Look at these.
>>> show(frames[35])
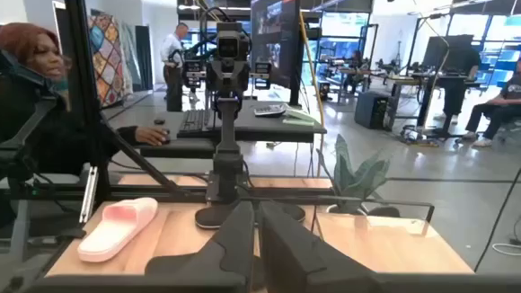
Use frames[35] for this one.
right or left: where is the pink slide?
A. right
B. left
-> B.
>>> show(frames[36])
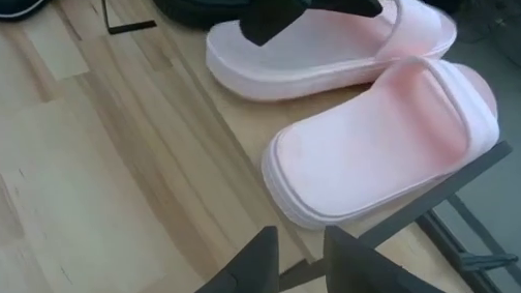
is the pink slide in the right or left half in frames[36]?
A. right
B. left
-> A.
